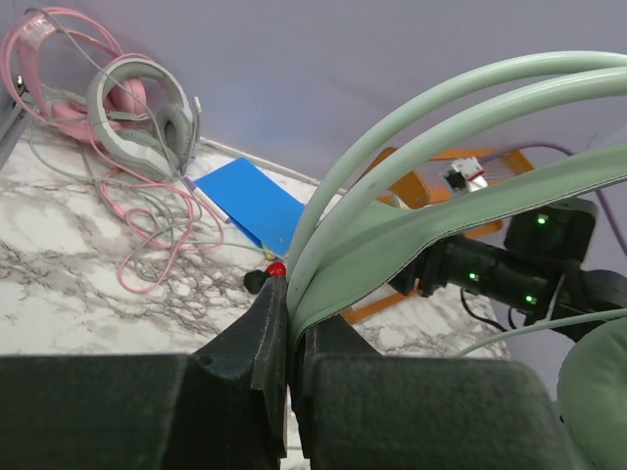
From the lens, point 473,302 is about 1.013 m away.
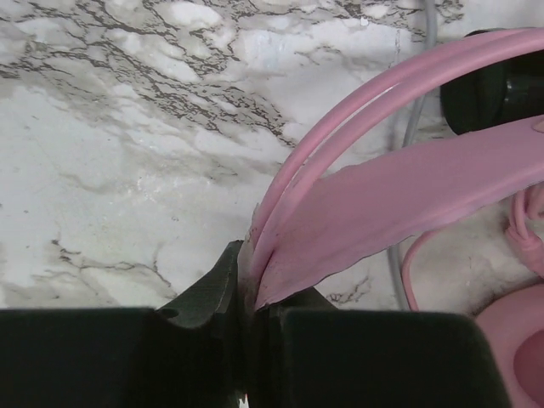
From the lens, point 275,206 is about 0.094 m away.
